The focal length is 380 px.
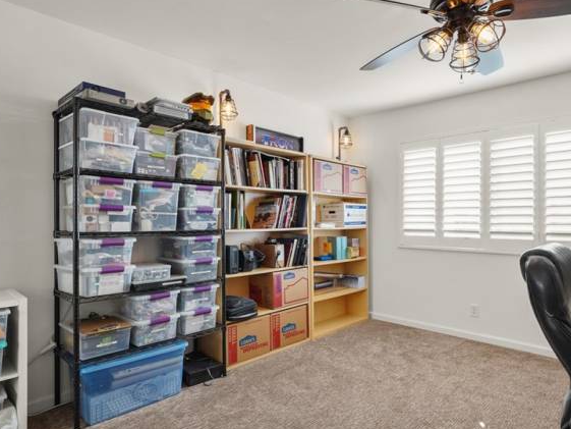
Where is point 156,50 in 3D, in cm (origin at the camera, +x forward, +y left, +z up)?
(289, 93, 120)

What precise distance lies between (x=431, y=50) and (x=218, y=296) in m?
2.20

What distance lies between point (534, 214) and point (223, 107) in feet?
9.05

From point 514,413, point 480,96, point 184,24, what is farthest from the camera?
point 480,96

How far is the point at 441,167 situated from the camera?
3.61 meters

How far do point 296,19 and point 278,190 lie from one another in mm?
1386

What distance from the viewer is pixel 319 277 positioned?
404 cm

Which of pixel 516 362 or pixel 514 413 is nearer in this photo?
pixel 514 413

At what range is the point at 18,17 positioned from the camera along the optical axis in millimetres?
2386

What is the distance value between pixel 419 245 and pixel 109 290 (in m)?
2.82

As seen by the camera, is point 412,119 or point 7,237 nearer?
point 7,237

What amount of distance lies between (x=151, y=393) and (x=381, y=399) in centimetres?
143

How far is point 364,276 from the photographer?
13.5 feet

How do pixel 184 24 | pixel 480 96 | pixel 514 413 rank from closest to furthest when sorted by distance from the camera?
pixel 514 413 < pixel 184 24 < pixel 480 96

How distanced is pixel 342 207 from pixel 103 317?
2.31 metres

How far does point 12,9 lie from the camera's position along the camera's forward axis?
2369mm

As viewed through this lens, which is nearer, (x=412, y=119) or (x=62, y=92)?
(x=62, y=92)

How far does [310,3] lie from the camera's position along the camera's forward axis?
2.14 meters

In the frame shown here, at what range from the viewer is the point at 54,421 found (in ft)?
7.49

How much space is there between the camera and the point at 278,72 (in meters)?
3.17

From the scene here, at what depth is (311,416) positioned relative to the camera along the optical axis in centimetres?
218

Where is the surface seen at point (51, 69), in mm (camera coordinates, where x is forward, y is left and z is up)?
(2498, 1427, 892)

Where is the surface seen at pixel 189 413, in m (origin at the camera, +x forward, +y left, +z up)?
(2.29, 0.55, -1.17)
